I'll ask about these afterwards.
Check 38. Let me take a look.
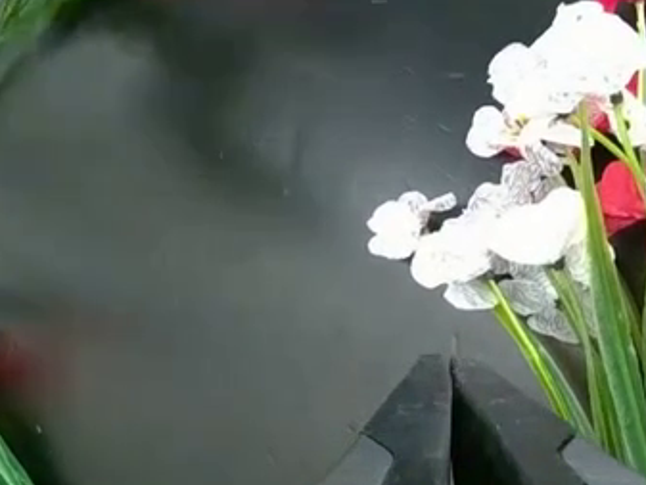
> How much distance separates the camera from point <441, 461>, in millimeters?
65 millimeters
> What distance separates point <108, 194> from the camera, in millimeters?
364 millimeters
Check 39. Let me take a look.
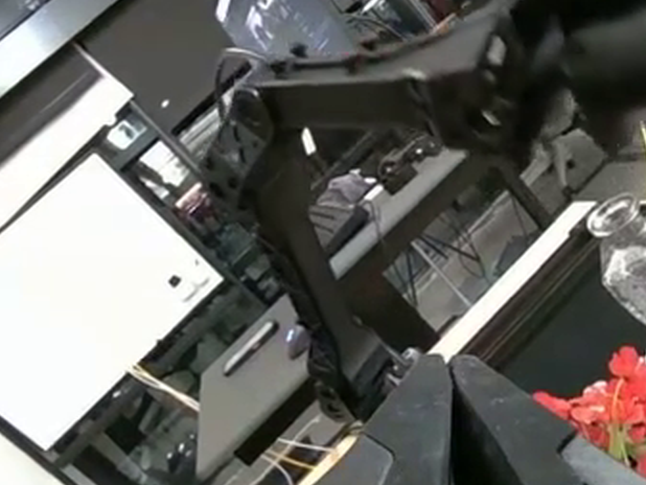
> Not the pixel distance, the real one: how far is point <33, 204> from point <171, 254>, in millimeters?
694 millimeters
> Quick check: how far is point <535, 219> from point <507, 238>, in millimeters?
445 millimeters
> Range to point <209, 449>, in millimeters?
1066 millimeters
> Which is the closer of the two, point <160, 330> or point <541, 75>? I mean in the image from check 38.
point <541, 75>
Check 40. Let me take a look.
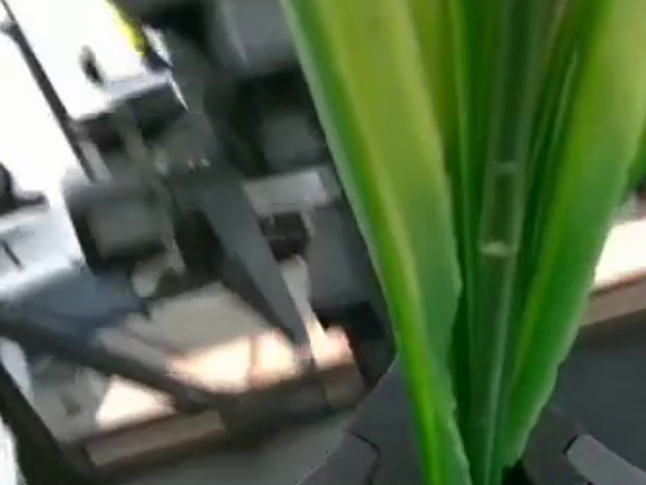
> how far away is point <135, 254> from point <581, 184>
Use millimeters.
237 millimeters
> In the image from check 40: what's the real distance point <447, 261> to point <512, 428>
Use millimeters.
21 millimeters
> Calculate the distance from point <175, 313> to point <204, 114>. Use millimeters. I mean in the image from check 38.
102 millimeters
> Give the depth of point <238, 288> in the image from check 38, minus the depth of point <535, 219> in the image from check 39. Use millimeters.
-2442 millimeters
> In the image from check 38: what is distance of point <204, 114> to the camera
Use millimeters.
329 millimeters
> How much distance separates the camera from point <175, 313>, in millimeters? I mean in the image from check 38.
310 millimeters
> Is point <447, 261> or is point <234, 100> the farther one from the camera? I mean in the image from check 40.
point <234, 100>
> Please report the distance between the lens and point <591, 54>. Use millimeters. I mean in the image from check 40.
61 millimeters
